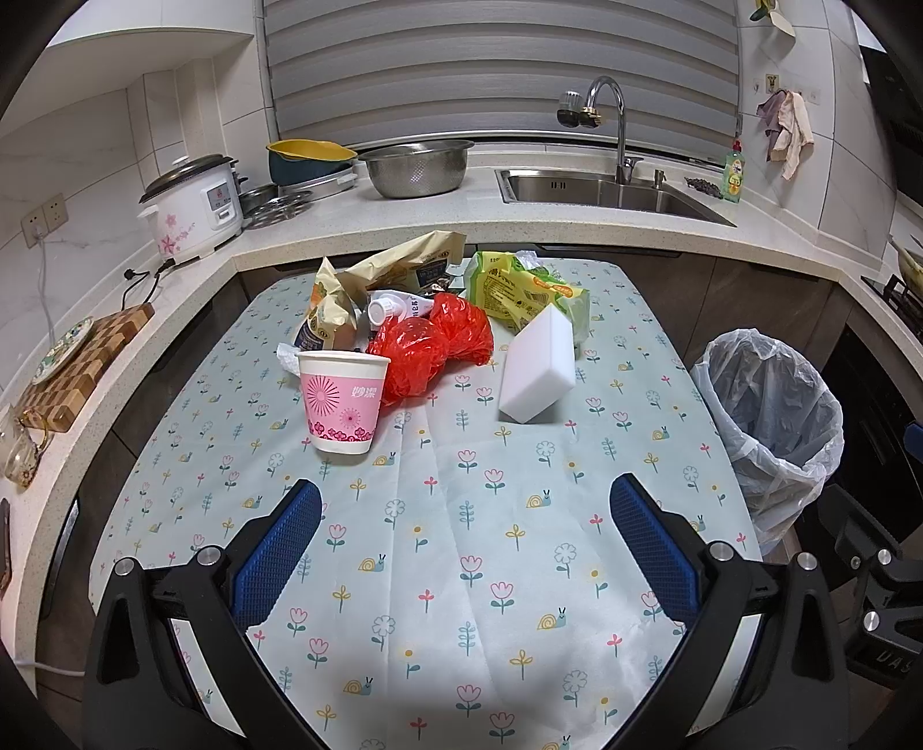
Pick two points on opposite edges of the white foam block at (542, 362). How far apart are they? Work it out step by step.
Physical size: about 9.4 cm
Edge pixels: (499, 404), (572, 334)
Size in pixels = sqrt((572 - 499)^2 + (404 - 334)^2) = 101 px
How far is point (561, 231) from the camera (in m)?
0.567
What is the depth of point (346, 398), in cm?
28.2
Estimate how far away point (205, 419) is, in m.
0.358
